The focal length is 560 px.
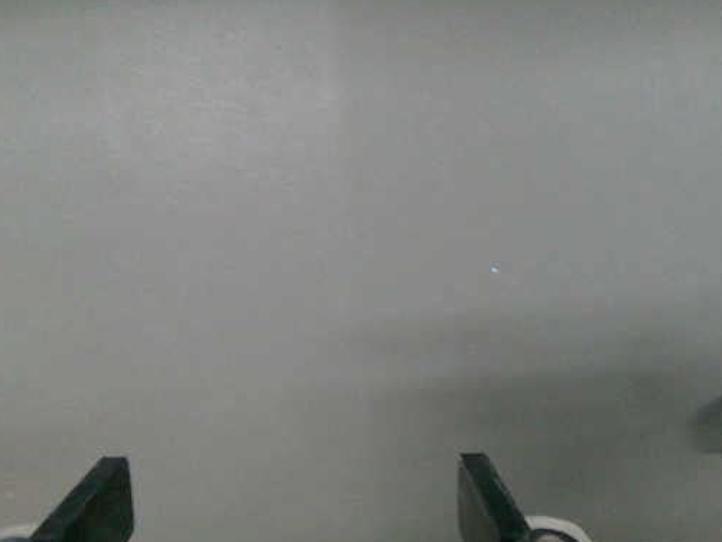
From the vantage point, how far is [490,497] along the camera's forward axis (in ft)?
0.413

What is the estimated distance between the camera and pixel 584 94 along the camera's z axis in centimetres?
52.3

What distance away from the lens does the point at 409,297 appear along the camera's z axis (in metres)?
0.545

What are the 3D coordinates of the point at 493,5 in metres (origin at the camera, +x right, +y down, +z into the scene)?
(0.118, -0.238, 0.509)

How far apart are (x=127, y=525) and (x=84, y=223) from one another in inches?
17.53

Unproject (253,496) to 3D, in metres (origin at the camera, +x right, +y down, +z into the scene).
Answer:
(-0.111, 0.233, 0.569)

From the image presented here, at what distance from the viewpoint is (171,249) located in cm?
53.2

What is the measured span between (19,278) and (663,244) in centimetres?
62.5

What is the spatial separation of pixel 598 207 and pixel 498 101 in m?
0.137

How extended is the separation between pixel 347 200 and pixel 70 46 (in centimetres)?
29.3

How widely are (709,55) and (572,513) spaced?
1.505 ft

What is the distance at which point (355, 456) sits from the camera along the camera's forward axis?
0.566m

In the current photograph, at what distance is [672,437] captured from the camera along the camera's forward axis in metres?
0.572

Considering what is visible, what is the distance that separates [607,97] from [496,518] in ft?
1.633

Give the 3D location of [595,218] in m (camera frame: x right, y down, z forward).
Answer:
(0.221, -0.049, 0.540)

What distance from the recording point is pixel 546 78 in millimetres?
520

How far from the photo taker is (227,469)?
0.564 metres

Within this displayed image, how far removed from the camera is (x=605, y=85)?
52.2 cm
